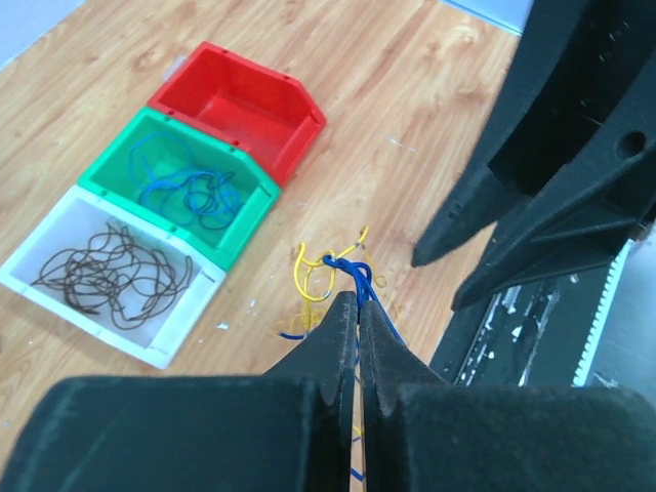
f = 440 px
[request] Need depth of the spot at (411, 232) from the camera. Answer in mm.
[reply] 560 millimeters.
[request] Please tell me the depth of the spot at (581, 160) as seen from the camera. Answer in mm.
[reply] 142 millimeters.
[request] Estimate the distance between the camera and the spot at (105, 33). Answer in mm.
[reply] 682 millimeters.
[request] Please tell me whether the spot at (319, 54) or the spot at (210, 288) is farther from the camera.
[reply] The spot at (319, 54).
